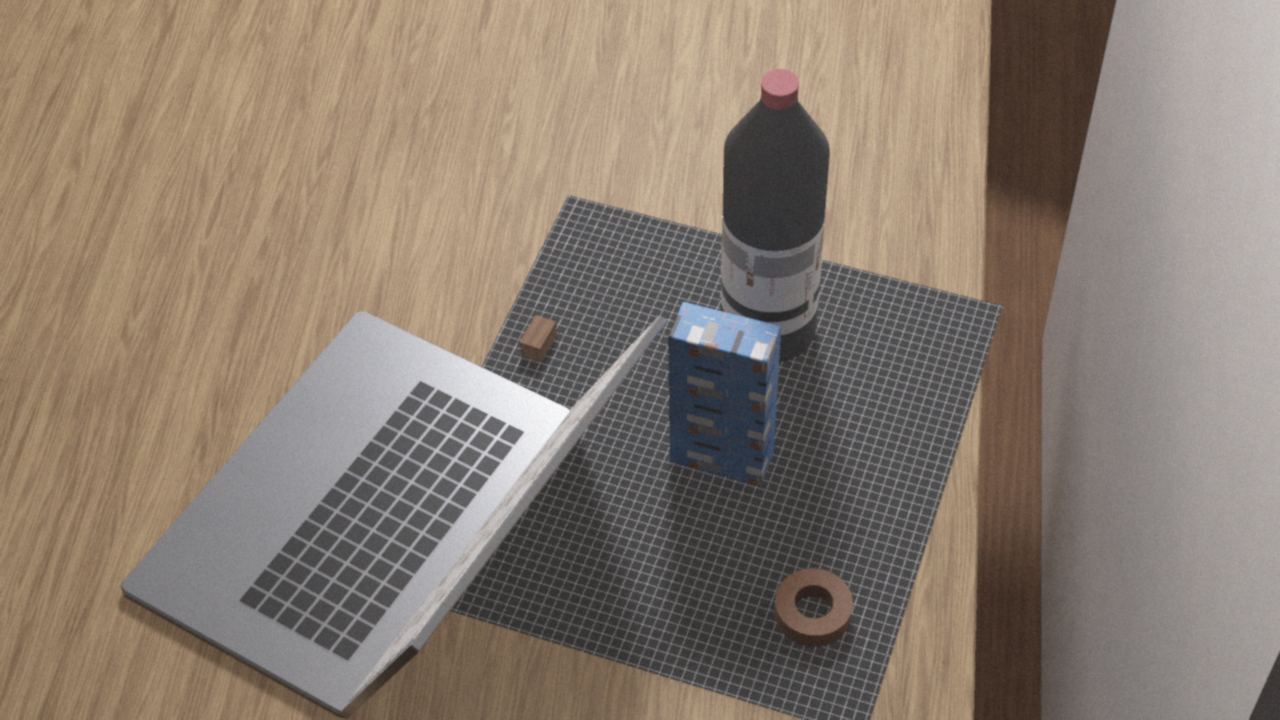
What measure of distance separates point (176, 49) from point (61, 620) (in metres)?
0.676

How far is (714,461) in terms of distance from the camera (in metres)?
1.785

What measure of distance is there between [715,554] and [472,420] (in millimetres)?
249

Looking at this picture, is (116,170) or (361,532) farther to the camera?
(116,170)

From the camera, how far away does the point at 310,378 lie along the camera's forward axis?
1858mm

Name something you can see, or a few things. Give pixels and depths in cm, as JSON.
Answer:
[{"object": "bottle", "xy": [775, 214], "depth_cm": 171.4}]

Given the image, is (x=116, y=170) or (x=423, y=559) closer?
(x=423, y=559)

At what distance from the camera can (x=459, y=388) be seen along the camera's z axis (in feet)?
6.062

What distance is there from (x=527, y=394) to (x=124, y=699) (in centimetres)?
43.2

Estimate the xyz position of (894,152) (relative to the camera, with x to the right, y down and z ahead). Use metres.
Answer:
(0.249, -0.203, 2.029)

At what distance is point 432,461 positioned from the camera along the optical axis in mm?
1799

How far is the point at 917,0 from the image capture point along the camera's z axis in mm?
2160

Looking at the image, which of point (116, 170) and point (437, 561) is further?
point (116, 170)

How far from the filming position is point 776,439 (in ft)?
5.978

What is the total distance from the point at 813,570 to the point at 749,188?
1.048ft

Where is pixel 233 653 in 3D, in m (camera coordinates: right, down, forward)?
(-0.331, 0.239, 1.689)

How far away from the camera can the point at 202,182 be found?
2.022 metres

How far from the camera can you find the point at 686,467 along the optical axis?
180.6 centimetres
